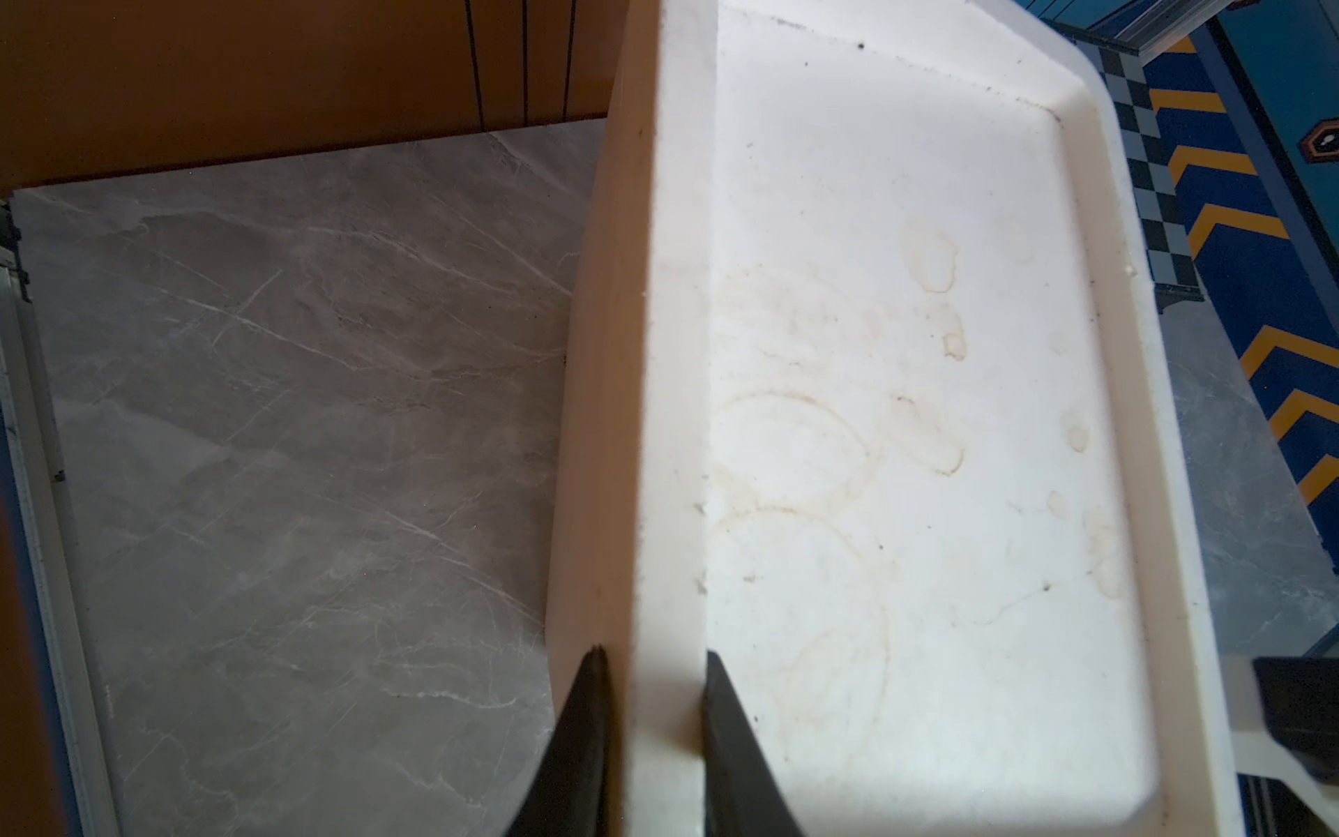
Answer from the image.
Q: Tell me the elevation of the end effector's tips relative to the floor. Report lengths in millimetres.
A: The drop is 259 mm.
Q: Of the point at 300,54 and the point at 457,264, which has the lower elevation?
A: It's the point at 457,264.
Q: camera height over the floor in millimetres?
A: The camera is at 359 mm.
